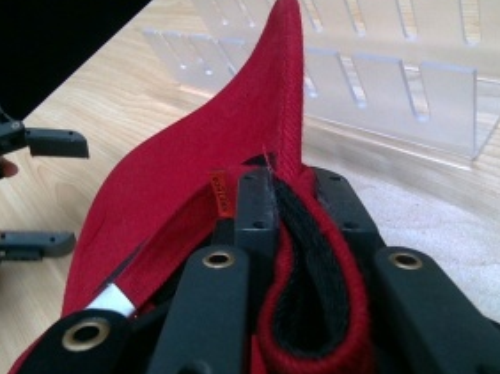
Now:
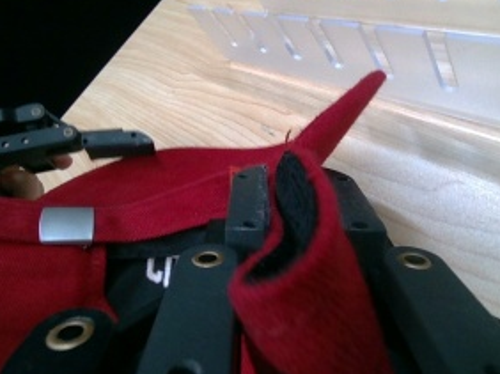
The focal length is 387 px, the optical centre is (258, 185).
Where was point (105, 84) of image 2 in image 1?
[58, 102]
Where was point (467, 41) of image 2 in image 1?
[369, 61]
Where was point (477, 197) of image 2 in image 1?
[385, 199]
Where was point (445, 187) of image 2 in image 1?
[361, 190]
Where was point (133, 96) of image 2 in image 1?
[85, 114]
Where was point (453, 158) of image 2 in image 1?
[367, 167]
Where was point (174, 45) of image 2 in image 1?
[129, 68]
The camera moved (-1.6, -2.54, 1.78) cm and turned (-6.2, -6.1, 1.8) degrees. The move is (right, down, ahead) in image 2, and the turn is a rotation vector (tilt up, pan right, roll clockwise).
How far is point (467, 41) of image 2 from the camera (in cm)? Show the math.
Same point in image 1: (369, 61)
Lens distortion: small
With the camera's turn undone = (369, 61) rotated by (6.2, 6.1, -1.8) degrees = (416, 3)
Parallax in x = 416 - 467 = -51 px
Pixels from centre = 416 - 258 = 158 px
Depth = (focal length · move right - pixels from centre · move ahead) / parallax = (387 · (-1.6) - 158 · 1.78) / (-51) = (-619.2 - 281.24) / (-51) = -900.44 / (-51) = 17.7 cm
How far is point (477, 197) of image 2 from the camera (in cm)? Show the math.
Same point in image 1: (385, 199)
Lens distortion: small
With the camera's turn undone = (385, 199) rotated by (6.2, 6.1, -1.8) degrees = (433, 152)
Parallax in y = 152 - 197 = -45 px
Pixels from centre = 152 - 185 = -33 px
Depth = (focal length · move down - pixels from centre · move ahead) / parallax = (387 · (-2.54) - (-33) · 1.78) / (-45) = (-982.98 - (-58.74)) / (-45) = -924.24 / (-45) = 20.5 cm
